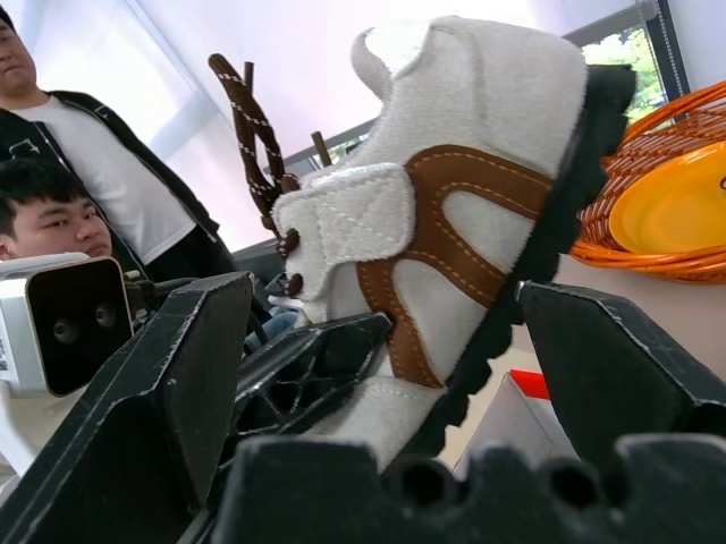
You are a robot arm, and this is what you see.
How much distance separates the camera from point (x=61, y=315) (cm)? 13.3 cm
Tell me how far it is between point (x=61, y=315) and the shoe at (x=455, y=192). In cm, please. 12.0 cm
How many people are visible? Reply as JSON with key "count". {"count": 2}
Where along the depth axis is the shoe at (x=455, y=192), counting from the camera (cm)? 11.7 cm
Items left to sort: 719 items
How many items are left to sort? 719 items
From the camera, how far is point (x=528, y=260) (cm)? 12.4 cm
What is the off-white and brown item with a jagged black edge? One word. Shoe
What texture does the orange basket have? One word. Woven
